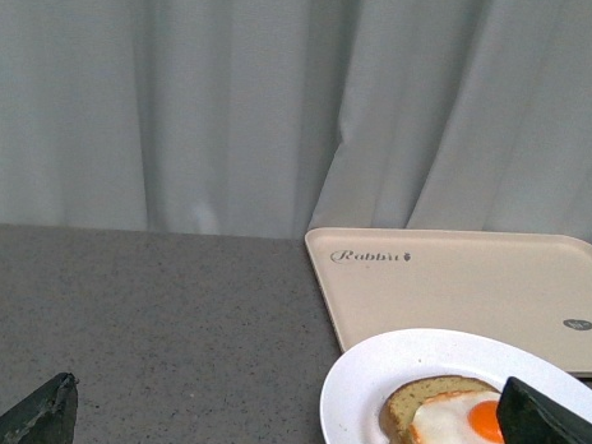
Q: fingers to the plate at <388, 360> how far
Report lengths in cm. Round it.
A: 34 centimetres, roughly.
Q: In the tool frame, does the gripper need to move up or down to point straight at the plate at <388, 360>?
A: Shift down.
